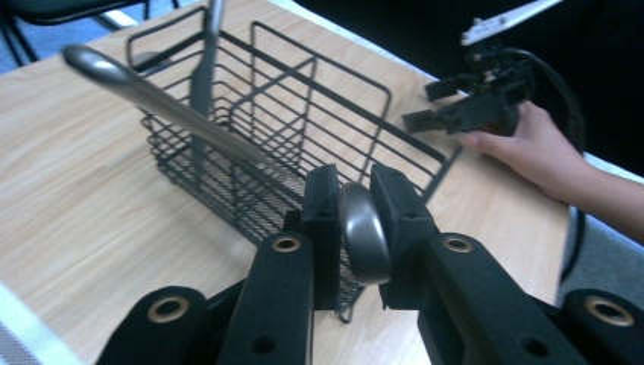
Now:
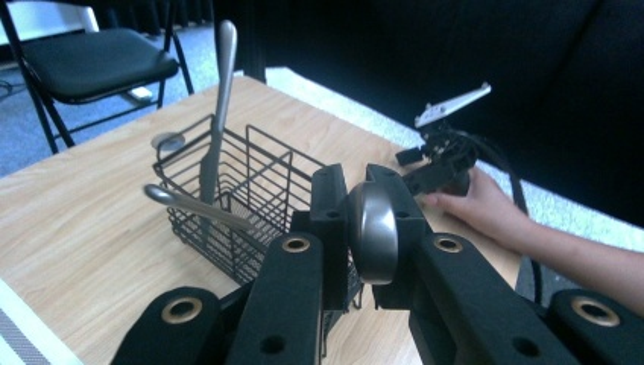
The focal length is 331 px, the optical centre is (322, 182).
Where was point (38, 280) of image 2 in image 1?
out of view
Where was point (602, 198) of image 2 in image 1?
[625, 150]
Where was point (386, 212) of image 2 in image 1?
moved
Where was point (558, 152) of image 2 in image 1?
[585, 99]
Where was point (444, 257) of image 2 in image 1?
on the gripper
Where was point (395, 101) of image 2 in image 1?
[409, 37]
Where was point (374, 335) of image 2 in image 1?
hidden
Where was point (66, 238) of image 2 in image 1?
[23, 174]
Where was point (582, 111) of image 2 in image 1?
[623, 51]
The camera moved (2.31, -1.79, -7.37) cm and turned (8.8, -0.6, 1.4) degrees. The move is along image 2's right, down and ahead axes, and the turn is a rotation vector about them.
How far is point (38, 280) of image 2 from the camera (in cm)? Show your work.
Same point in image 1: out of view, so can't triangulate
Depth by eye ≈ 33.0 cm
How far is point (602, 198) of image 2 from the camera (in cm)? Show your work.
Same point in image 1: (625, 150)
Lens distortion: small
Corrected for the turn = (625, 150) rotated by (-8.8, 0.6, -1.4) degrees = (630, 193)
Parallax in x = 630 - 602 = 28 px
Pixels from centre = 630 - 322 = 308 px
Depth = (focal length × move right - pixels from centre × move ahead) / parallax = (331 × 2.31 - 308 × (-7.37)) / 28 = (764.61 - (-2269.96)) / 28 = 3034.57 / 28 = 108.4 cm
